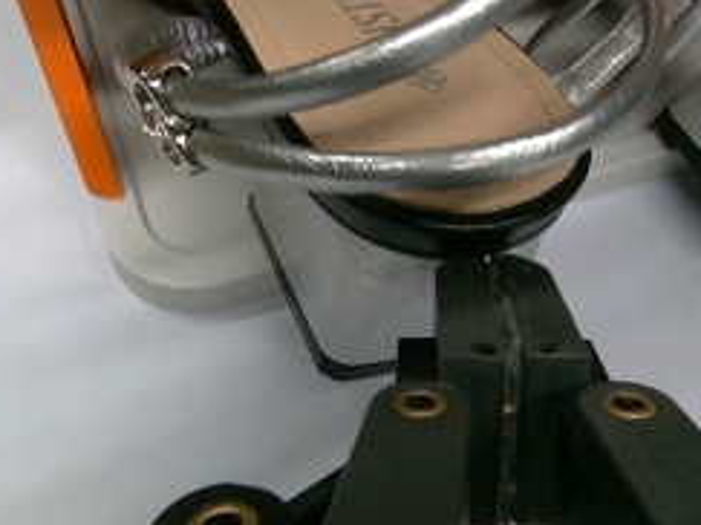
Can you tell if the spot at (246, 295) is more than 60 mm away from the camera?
Yep
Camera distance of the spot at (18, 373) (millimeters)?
143
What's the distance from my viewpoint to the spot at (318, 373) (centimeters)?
14.7
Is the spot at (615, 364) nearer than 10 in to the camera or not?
Yep
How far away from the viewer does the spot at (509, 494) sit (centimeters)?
7.4
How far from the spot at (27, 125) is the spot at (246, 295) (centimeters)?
7.9
